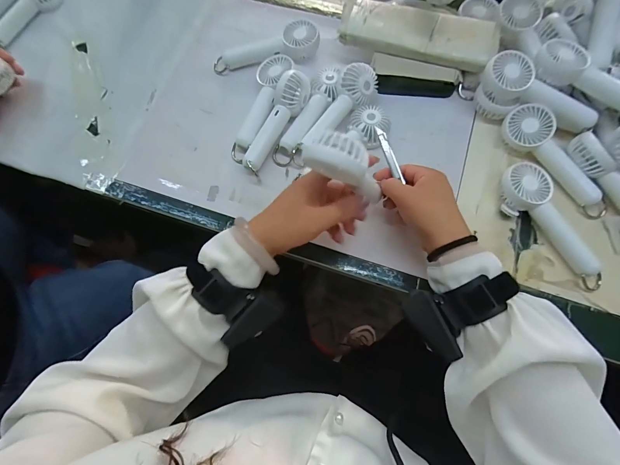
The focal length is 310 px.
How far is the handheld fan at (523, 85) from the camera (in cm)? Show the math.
Endpoints: (492, 57), (588, 129)
Physical span ≈ 15.1 cm
Span in pixels = √((588 - 492)² + (129 - 57)²) = 120 px
Depth = focal length · physical span / span in pixels = 310 · 15.1 / 120 = 39.0 cm
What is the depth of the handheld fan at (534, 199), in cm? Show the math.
Endpoints: (502, 175), (601, 267)
Physical span ≈ 16.1 cm
Span in pixels = √((601 - 502)² + (267 - 175)²) = 135 px
Depth = focal length · physical span / span in pixels = 310 · 16.1 / 135 = 37.0 cm
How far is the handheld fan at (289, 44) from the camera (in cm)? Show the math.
Endpoints: (216, 59), (319, 42)
Physical span ≈ 16.1 cm
Span in pixels = √((319 - 216)² + (59 - 42)²) = 104 px
Depth = focal length · physical span / span in pixels = 310 · 16.1 / 104 = 48.0 cm
